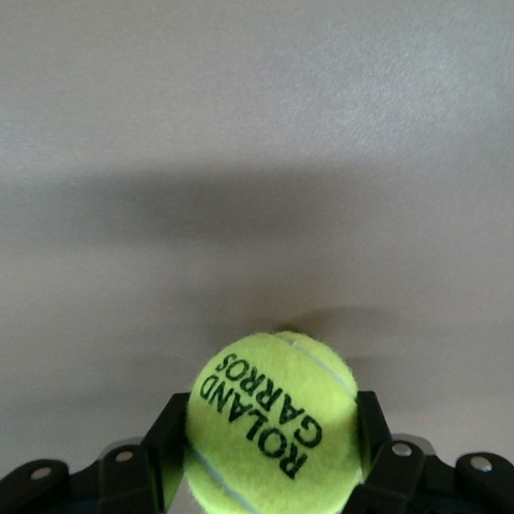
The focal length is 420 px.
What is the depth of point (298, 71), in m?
0.151
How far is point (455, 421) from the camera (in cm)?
18.6
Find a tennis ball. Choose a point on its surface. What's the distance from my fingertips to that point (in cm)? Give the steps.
Where the fingertips would meet: at (273, 409), depth ≈ 16.4 cm
Tennis ball: at (273, 409), depth ≈ 12.2 cm
Ahead = object depth - fingertip depth = 12.2 - 16.4 = -4.2 cm
Right of the fingertips ≈ 0.3 cm
Down from the fingertips ≈ -1.5 cm
Total distance = √(ahead² + right² + down²) = √((-4.2)² + 0.3² + (-1.5)²) = 4.5 cm
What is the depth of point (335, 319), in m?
0.174
